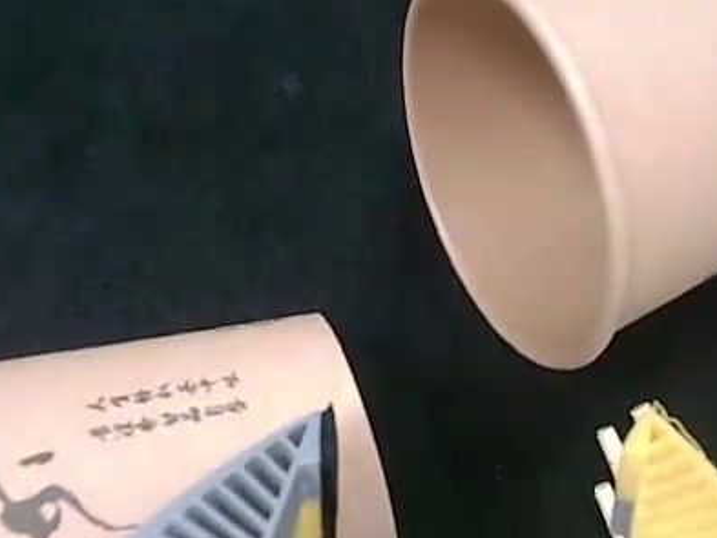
[INFO] the surface at (250, 307) camera range: 7 inches.
[INFO] the printed cup seen at (83, 465) distance from lens: 4 inches.
[INFO] the surface at (402, 336) vs the surface at (706, 139) nearer: The surface at (706, 139).
[INFO] range to the plain cup seen at (683, 119): 5 inches.
